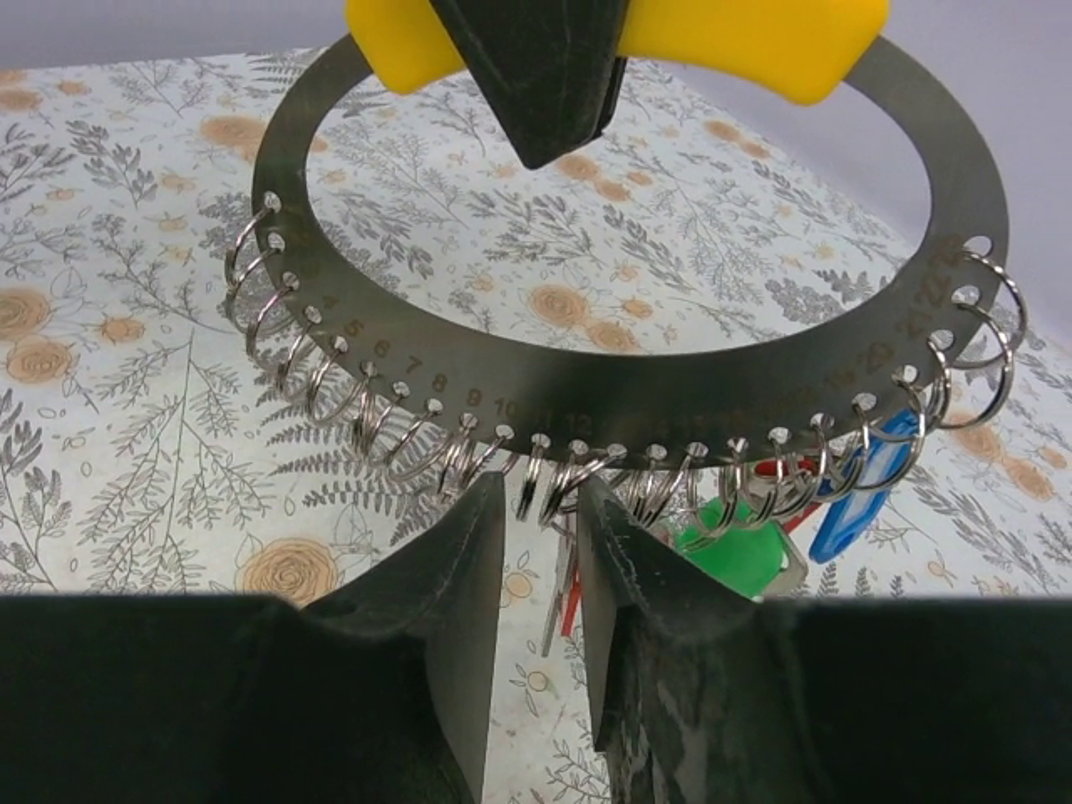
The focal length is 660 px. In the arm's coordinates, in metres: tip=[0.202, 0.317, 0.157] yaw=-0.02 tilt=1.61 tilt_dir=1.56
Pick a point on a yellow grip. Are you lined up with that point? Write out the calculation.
Yellow grip: pixel (791, 46)
Spot straight below the gripper: (538, 491)
Offset right in the image ≈ 0.022 m
Offset up in the image ≈ 0.022 m
Image right, in the arm's axes = (cos(yaw), sin(yaw)) = (cos(-0.02), sin(-0.02)) = (1.000, -0.020)
Image up, in the arm's axes = (-sin(yaw), cos(yaw)) = (0.020, 1.000)
Move = offset right × image right + offset up × image up = 0.022 × (1.000, -0.020) + 0.022 × (0.020, 1.000) = (0.022, 0.022) m
New position = tip + move = (0.202, 0.317) + (0.022, 0.022) = (0.224, 0.339) m
Length of the move = √(0.022² + 0.022²) = 0.031 m
Lined up (within 0.02 m)? 0.031 ≥ 0.02, so no
